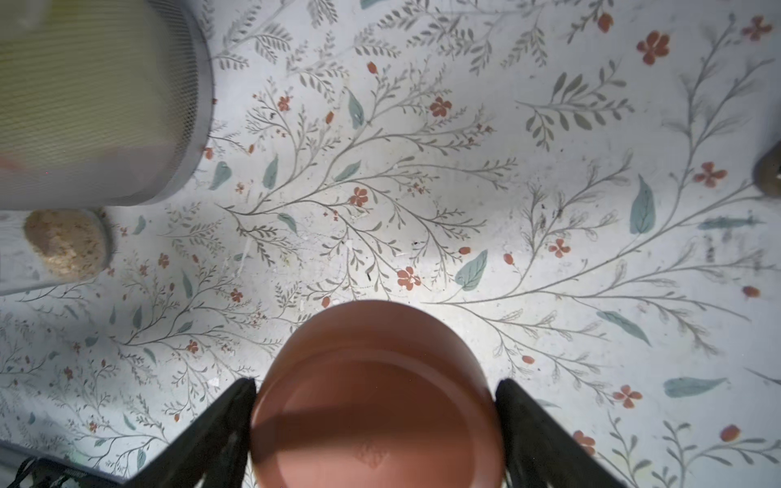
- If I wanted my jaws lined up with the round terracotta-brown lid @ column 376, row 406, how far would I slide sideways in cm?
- Roughly 0.1 cm to the left for the round terracotta-brown lid @ column 376, row 406.
